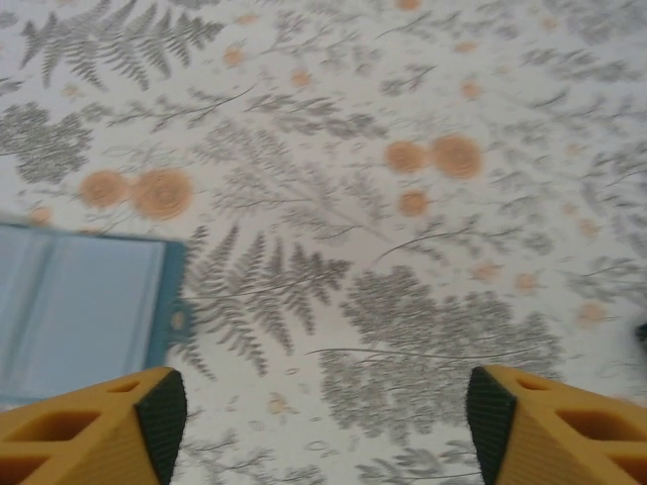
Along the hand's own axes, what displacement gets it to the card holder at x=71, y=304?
15.3 cm left, 6.7 cm down, 12.7 cm forward
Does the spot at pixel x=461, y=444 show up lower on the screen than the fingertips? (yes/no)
yes
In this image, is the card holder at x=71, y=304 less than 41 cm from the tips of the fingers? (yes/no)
yes
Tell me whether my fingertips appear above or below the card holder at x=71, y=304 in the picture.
below
